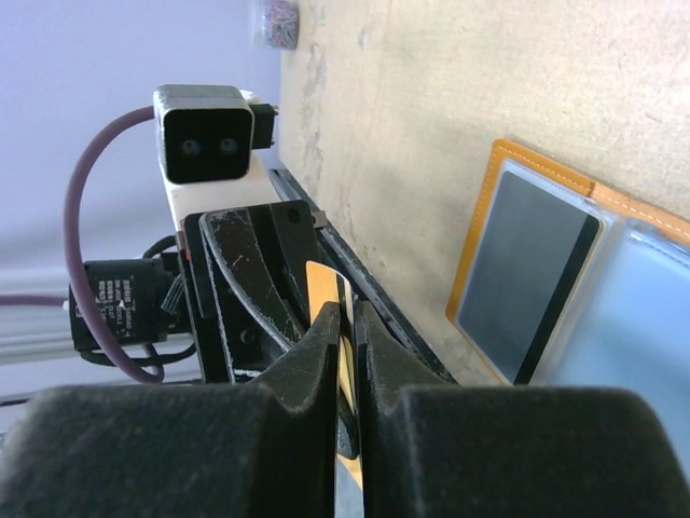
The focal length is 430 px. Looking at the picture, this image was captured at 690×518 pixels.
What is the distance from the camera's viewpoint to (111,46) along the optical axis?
58.1 centimetres

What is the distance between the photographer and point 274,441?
0.039m

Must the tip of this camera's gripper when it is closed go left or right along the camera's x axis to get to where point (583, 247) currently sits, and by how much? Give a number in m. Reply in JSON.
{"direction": "right", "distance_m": 0.084}

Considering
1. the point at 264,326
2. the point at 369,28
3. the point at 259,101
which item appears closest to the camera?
the point at 264,326

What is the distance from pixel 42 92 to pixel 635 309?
72.7 centimetres

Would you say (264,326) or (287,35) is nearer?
(264,326)

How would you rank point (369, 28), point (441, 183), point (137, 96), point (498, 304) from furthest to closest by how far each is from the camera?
point (137, 96), point (369, 28), point (441, 183), point (498, 304)

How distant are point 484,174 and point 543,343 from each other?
88 millimetres

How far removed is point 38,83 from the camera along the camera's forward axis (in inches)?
22.52

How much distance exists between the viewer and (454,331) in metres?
0.246

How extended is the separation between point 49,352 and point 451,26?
2.505 ft

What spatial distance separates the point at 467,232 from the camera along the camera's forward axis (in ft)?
0.749

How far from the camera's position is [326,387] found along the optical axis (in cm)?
7.7

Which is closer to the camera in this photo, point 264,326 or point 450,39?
point 264,326

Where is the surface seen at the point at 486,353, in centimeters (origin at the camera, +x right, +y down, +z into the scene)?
(6.5, 4.3, 20.5)

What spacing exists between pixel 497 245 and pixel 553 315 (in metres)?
0.042

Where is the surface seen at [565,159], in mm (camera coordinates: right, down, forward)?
(83, -41, 164)

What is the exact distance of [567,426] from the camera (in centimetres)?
3.2

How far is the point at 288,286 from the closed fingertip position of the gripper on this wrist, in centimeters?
5.3

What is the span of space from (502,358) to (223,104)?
0.573 ft

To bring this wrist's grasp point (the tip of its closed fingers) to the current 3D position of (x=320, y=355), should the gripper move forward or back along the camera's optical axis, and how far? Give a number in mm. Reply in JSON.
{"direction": "back", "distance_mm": 56}

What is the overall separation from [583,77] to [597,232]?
5.9 centimetres

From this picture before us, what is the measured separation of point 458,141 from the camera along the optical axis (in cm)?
23.0

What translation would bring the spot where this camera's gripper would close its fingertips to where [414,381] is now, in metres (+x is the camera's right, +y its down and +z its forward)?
(0.013, 0.006, -0.069)

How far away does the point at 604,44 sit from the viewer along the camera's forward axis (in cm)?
14.6

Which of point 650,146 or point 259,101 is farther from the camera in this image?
point 259,101

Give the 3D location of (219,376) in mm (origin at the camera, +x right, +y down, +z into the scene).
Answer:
(-67, 56, 213)
